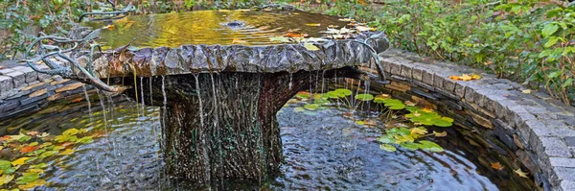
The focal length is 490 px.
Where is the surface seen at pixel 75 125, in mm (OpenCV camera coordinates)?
(-1776, 248, 4105)

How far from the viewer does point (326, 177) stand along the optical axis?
122 inches

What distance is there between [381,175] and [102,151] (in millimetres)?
1993

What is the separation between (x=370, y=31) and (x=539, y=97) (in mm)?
1439

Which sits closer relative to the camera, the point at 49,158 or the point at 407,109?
the point at 49,158

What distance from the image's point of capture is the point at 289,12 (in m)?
3.99

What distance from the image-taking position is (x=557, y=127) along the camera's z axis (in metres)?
2.95

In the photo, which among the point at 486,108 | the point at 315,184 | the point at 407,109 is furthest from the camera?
the point at 407,109

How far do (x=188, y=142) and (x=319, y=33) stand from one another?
1036 millimetres

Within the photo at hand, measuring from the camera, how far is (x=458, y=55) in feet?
15.4

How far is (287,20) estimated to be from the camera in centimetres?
352

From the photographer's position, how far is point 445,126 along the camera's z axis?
3.91 metres

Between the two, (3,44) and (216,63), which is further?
(3,44)

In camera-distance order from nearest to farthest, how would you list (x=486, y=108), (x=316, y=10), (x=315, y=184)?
1. (x=315, y=184)
2. (x=486, y=108)
3. (x=316, y=10)

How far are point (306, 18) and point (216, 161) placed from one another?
4.22ft

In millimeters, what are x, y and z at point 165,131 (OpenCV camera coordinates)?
(-777, 232, 3123)

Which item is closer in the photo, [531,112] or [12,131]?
[531,112]

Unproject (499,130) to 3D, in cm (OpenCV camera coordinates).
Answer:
(150, 24, 347)

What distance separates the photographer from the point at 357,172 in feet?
10.4

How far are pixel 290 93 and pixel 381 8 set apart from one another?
332 cm

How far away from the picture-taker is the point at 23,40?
5031mm

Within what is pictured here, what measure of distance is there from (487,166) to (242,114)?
166 centimetres

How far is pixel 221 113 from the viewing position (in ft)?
9.39
